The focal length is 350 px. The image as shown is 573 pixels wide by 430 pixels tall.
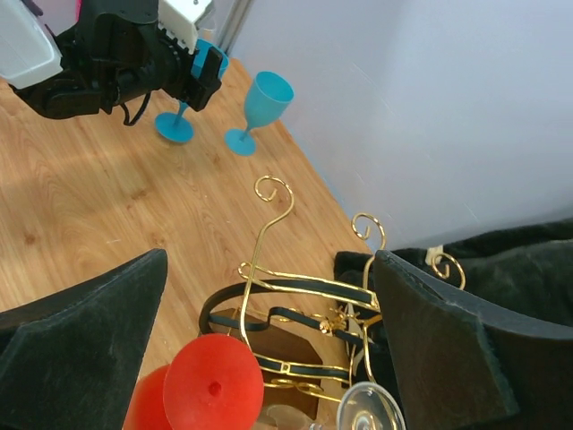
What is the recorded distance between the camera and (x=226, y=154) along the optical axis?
73.8 centimetres

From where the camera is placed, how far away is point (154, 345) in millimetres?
484

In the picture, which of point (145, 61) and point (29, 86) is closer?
point (29, 86)

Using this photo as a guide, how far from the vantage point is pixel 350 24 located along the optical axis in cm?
69.5

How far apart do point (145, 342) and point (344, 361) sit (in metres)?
0.56

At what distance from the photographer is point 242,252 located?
635mm

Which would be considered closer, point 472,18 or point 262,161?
point 472,18

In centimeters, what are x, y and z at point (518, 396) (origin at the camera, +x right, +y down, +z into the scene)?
(4.2, 3.3, 6.1)

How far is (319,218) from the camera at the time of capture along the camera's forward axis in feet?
2.55

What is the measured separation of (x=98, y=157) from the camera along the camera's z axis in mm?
587

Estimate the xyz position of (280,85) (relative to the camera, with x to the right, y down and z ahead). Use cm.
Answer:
(-0.6, -25.1, 68.8)

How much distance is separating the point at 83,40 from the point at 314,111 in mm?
544

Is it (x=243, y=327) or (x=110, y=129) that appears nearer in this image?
(x=243, y=327)

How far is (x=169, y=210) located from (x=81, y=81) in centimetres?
26.8

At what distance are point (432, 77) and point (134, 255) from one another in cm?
59.1

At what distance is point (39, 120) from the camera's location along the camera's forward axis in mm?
568

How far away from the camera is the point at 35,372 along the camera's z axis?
0.232 feet
